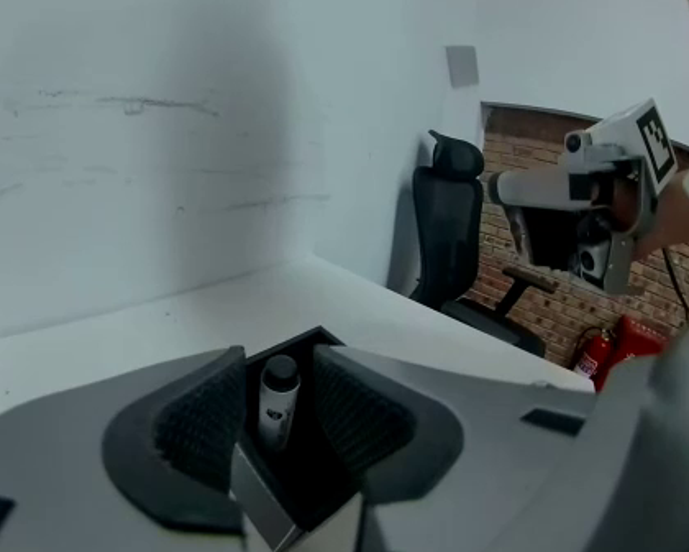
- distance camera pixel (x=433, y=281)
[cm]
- 97.1 centimeters
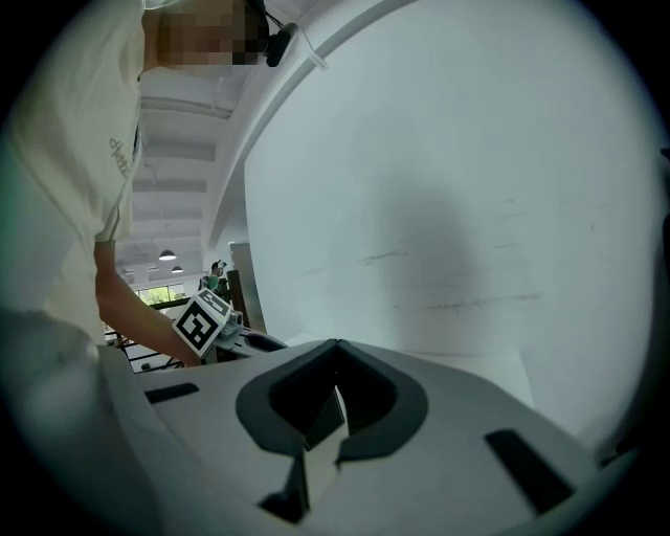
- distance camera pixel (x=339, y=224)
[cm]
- 51.3 centimeters
